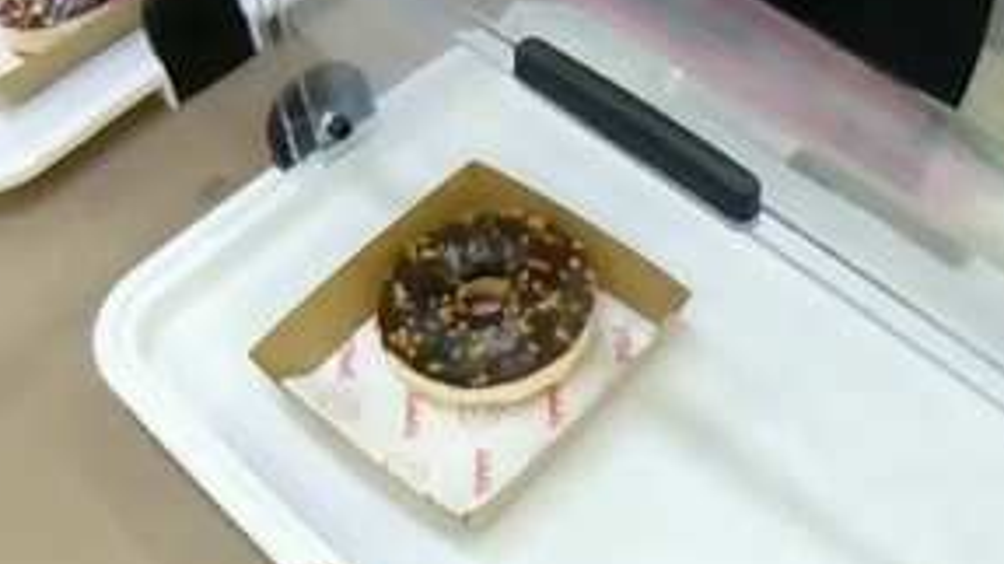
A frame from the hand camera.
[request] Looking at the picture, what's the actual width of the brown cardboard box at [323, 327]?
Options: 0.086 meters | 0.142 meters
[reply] 0.142 meters
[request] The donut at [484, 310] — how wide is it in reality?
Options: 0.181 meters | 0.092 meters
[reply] 0.092 meters
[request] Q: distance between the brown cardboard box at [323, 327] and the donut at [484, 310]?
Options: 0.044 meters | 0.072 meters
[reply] 0.072 meters
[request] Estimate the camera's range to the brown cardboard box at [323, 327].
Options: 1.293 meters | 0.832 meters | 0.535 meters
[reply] 0.535 meters
